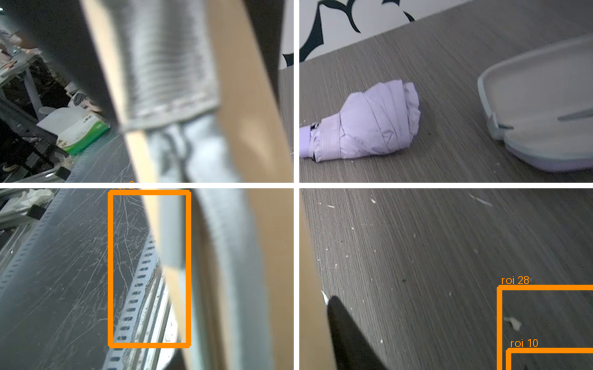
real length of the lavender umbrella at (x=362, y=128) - 18.1 cm.
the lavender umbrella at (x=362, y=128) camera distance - 29.7 cm.
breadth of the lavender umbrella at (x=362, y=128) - 10.2 cm.
